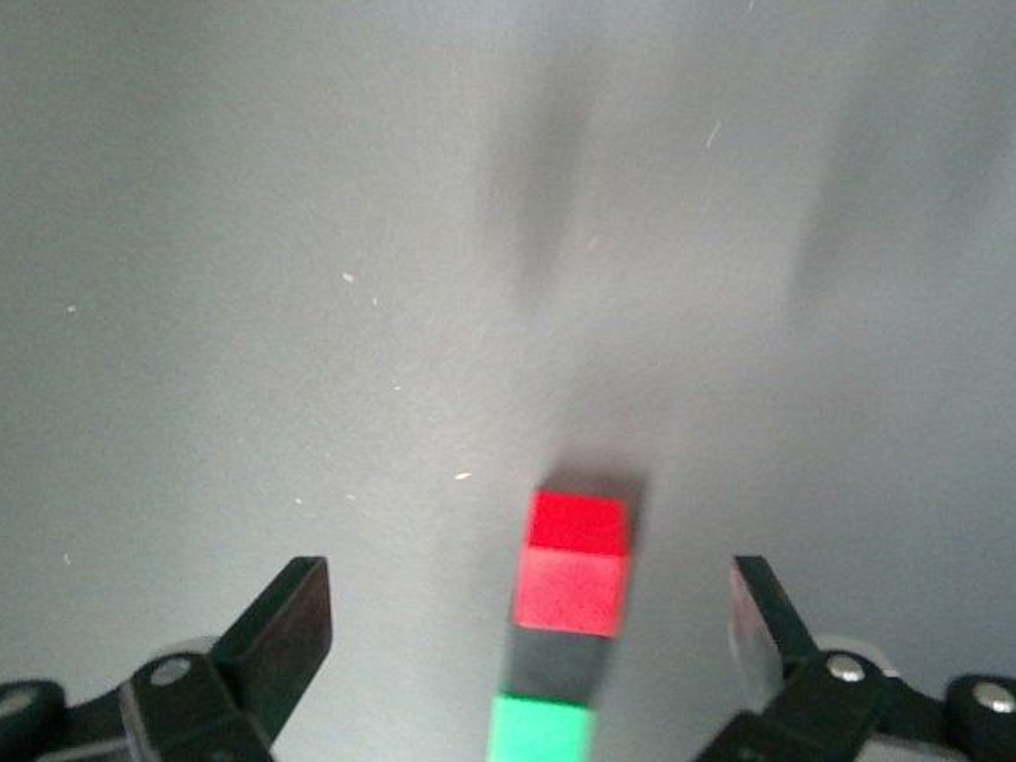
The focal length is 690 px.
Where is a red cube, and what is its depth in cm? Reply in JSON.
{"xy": [575, 557], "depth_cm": 23.7}
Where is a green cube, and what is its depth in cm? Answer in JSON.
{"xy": [530, 731], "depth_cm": 27.6}
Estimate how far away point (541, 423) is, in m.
0.26
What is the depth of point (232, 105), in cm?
23.4
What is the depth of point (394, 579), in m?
0.28
